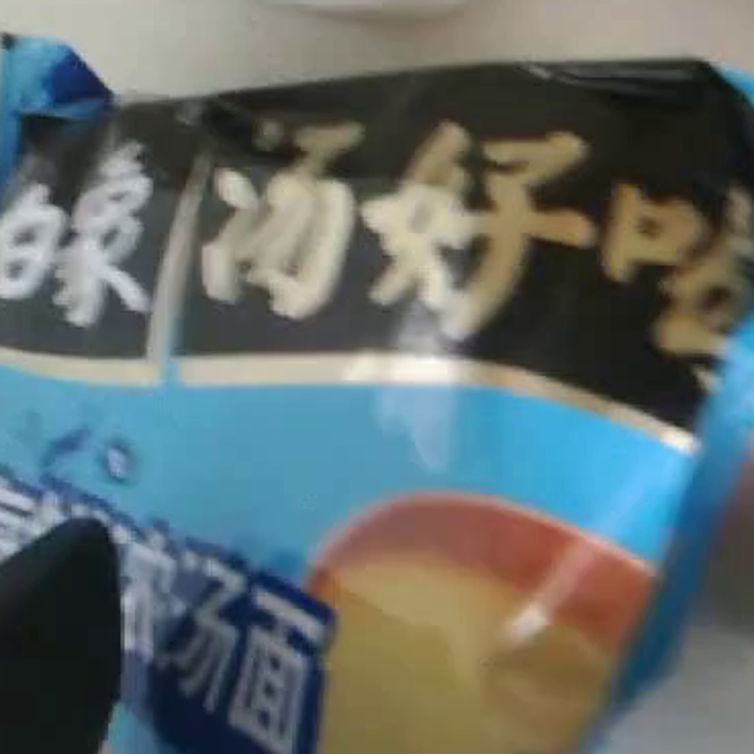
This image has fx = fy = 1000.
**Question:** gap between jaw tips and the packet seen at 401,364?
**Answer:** 34mm

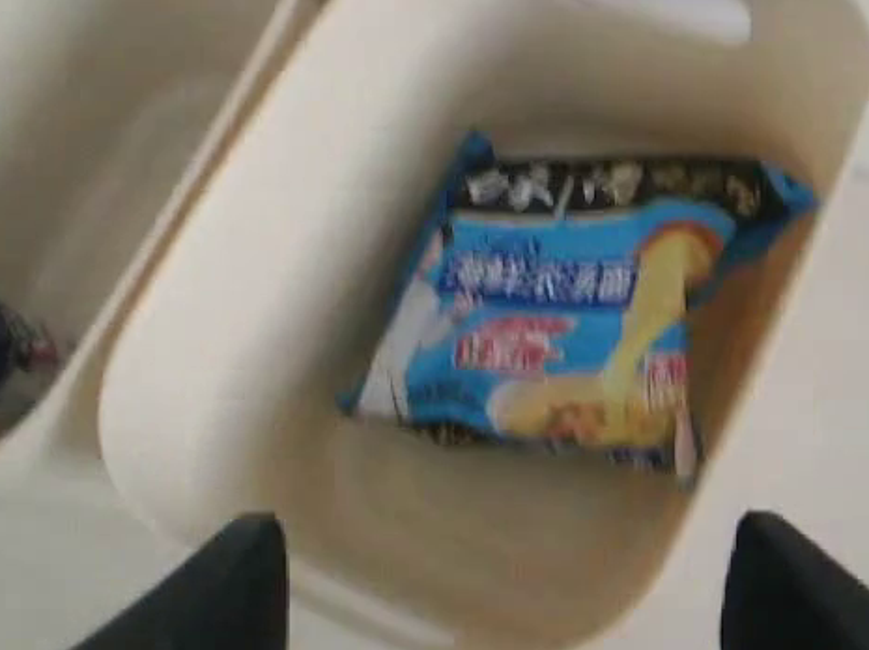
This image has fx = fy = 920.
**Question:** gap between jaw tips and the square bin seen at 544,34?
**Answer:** 287mm

